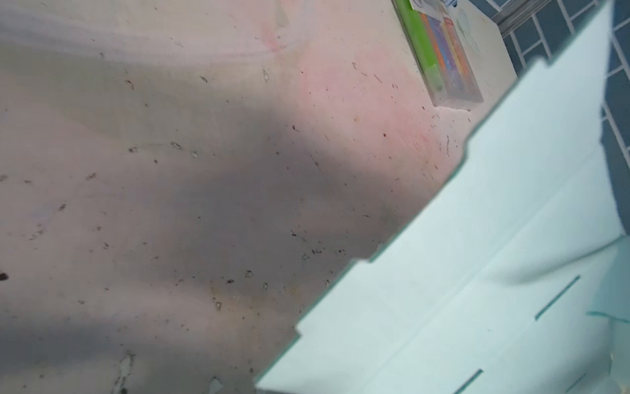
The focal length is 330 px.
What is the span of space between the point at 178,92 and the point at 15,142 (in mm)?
79

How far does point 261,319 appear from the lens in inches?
6.35

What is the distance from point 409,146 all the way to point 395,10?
0.603ft

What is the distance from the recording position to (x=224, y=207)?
17.5 centimetres

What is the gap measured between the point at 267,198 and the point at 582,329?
0.165m

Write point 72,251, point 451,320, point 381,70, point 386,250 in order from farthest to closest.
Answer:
point 381,70 → point 72,251 → point 451,320 → point 386,250

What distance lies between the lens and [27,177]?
0.127 metres

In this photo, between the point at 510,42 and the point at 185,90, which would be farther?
the point at 510,42

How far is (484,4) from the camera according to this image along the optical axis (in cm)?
74.1

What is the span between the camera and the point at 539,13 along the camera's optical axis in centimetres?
74.7

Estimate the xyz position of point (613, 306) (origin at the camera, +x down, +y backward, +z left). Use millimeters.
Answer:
(39, -124, -112)

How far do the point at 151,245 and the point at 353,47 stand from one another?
10.21 inches

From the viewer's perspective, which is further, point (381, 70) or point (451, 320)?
point (381, 70)

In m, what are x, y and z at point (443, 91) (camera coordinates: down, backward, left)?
(-0.104, -0.397, -0.142)

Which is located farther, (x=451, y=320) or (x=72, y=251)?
(x=72, y=251)

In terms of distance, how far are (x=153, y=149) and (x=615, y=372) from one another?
0.296 metres

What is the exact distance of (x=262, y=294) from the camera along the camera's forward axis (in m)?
0.167

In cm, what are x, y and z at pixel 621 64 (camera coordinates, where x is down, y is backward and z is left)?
(-20.6, -64.0, -53.0)

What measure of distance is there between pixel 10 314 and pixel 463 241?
0.146 metres

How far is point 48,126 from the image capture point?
140mm

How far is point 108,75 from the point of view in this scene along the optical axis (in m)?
0.167

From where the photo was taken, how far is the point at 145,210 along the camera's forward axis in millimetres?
149

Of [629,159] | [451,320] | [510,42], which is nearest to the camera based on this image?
[451,320]
